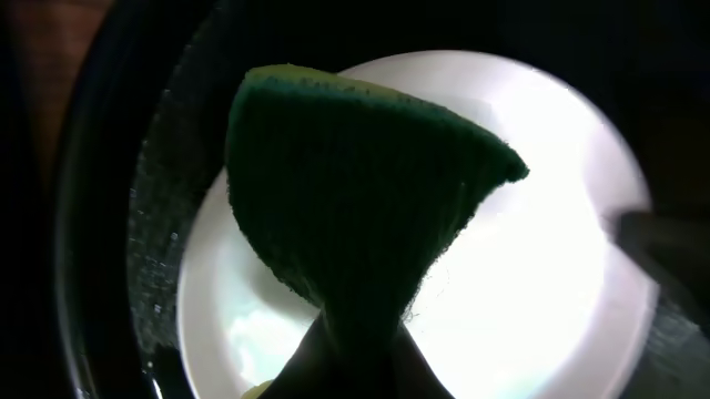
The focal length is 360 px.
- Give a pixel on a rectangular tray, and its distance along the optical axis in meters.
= not in the image
- Point to a dark green sponge, then give the depth in meters.
= [355, 188], 0.070 meters
- Give the depth of point [563, 67] relative to the camera. I need it in meters.
= 0.152
- How far back from the lens is point [518, 261], in meters?
= 0.164
